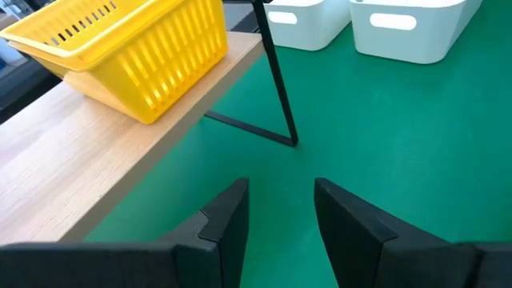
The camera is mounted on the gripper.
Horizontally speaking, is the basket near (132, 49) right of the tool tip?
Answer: No.
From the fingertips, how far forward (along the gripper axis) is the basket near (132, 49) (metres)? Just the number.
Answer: 0.053
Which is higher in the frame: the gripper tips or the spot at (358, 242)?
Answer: The gripper tips.
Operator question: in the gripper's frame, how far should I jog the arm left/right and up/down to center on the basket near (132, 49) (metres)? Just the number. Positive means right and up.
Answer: -0.079, 0.057
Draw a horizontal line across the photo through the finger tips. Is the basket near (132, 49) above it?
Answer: Yes.
